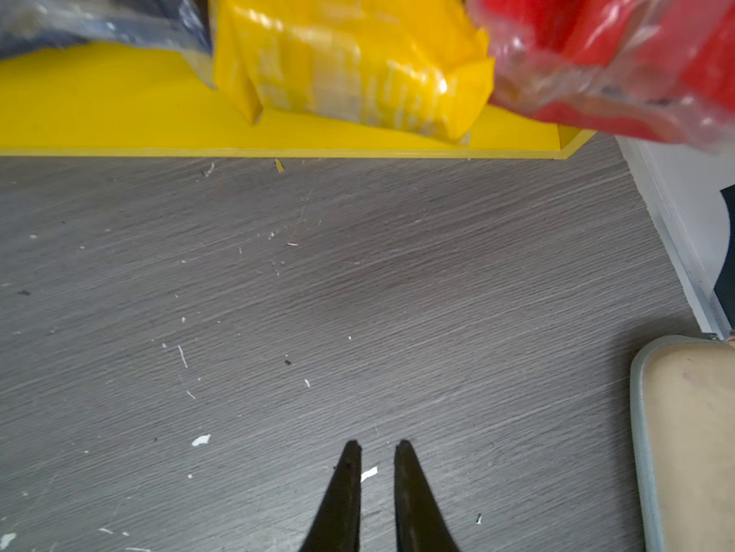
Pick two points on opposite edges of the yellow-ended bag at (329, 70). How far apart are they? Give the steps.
Physical span ≈ 7.1 cm
Edge pixels: (214, 70), (493, 70)
Span in the image = 493 - 214 = 279 px
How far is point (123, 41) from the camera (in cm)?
9.8
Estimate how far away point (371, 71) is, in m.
0.070
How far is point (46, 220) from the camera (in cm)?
23.9
